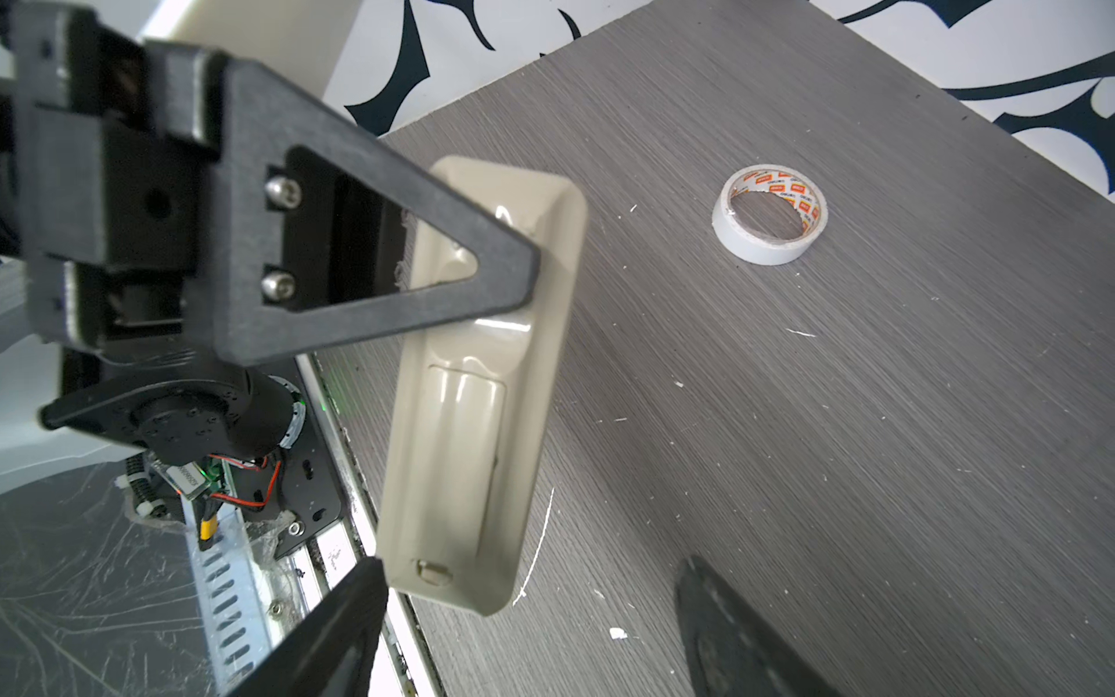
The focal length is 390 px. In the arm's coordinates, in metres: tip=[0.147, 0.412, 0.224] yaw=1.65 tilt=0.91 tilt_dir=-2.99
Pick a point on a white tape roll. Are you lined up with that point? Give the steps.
White tape roll: pixel (759, 250)
Going straight down, the gripper lands at: (556, 558)
Error right in the picture ≈ 0.190 m
Error up in the picture ≈ 0.230 m
Picture right, in the arm's axes = (cos(yaw), sin(yaw)) = (cos(1.65), sin(1.65)) = (-0.079, 0.997)
Picture up, in the arm's axes = (-sin(yaw), cos(yaw)) = (-0.997, -0.079)
Move = error right × picture right + error up × picture up = 0.190 × (-0.079, 0.997) + 0.230 × (-0.997, -0.079) = (-0.244, 0.171) m
Target = tip + move = (0.147, 0.412) + (-0.244, 0.171) = (-0.097, 0.583) m
Length of the move = √((-0.244)² + 0.171²) = 0.298 m
Lined up (within 0.02 m)? 0.298 ≥ 0.02, so no
